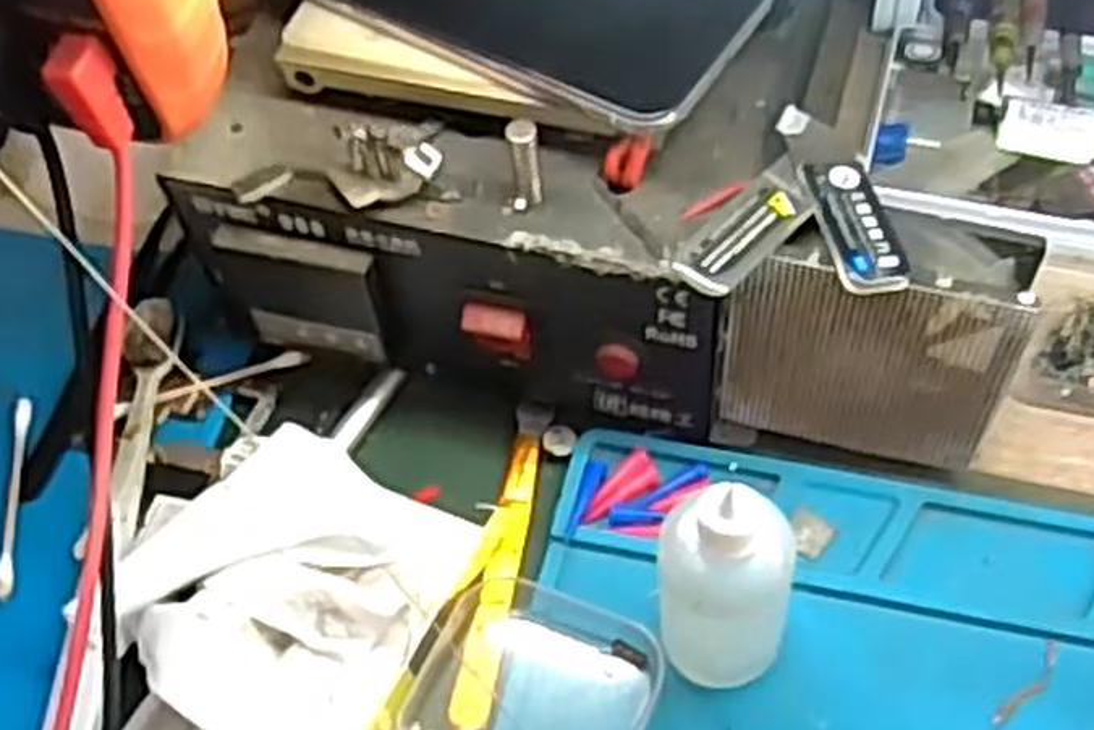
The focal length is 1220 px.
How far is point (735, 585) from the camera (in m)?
0.304
